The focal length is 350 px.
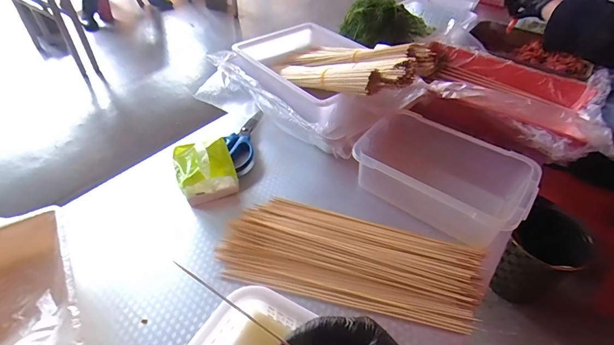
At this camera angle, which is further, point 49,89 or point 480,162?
point 49,89

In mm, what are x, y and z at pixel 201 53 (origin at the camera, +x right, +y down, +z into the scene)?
(-662, -747, 2186)

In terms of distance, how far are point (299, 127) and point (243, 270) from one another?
0.292 m

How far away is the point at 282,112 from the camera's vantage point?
69.1 cm

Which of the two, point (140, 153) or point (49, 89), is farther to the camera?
point (49, 89)

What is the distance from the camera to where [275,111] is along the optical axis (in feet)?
2.322

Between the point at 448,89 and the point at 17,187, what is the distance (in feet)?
4.837

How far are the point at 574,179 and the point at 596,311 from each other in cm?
39.9

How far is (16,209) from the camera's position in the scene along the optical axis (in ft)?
3.970

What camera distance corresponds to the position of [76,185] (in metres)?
1.360

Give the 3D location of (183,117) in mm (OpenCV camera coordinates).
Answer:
(-556, -250, 1577)

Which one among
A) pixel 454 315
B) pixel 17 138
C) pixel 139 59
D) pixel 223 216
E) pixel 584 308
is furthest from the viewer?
pixel 139 59

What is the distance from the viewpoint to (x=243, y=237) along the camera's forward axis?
1.748 ft

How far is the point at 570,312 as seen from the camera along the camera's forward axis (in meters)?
1.030

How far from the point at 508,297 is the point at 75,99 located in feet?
6.940

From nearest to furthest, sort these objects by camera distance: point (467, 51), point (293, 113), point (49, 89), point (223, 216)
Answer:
point (223, 216) → point (293, 113) → point (467, 51) → point (49, 89)

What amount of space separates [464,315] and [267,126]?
49.4cm

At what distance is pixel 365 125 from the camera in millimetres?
663

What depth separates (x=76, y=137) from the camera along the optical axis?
1.522m

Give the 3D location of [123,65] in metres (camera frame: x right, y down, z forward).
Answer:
(-1.073, -0.628, 2.044)

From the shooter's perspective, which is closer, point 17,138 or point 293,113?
point 293,113

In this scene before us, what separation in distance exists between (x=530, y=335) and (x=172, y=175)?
1.057 m

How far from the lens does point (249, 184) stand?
2.087 ft
